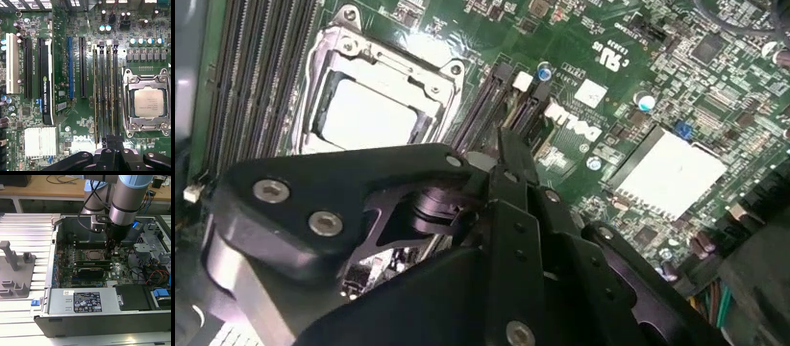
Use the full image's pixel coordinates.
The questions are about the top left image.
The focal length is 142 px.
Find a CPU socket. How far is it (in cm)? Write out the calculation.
Location: (148, 103)
Edges: (146, 75), (149, 130)
Size in pixels = √((149 − 146)² + (130 − 75)²) = 55 px
Physical size ≈ 8.2 cm
Depth = focal length × physical size ÷ size in pixels = 142 × 8.2 ÷ 55 = 21.2 cm
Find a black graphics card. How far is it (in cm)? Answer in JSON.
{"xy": [45, 86], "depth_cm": 14.3}
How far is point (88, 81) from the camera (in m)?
0.213
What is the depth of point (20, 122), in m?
0.207
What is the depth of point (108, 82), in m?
0.213
